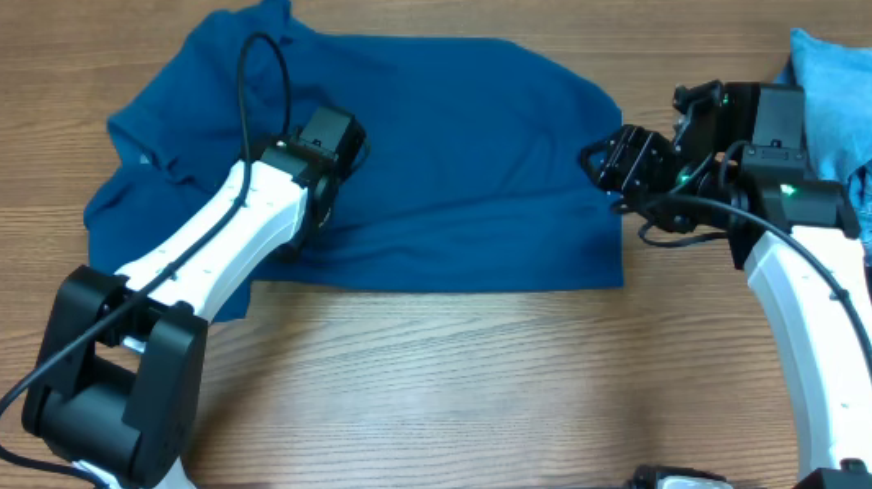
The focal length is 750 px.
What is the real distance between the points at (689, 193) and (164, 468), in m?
0.485
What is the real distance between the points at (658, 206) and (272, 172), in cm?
35.8
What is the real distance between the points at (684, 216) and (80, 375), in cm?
51.3
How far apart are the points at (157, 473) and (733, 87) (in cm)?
52.7
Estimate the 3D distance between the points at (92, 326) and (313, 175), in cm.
22.1
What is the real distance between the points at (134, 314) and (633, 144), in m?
0.469
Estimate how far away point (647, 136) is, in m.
0.684
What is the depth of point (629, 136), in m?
0.701
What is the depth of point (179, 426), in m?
0.481
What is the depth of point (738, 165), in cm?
59.0
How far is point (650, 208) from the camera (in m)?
0.702
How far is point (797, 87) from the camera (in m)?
0.577
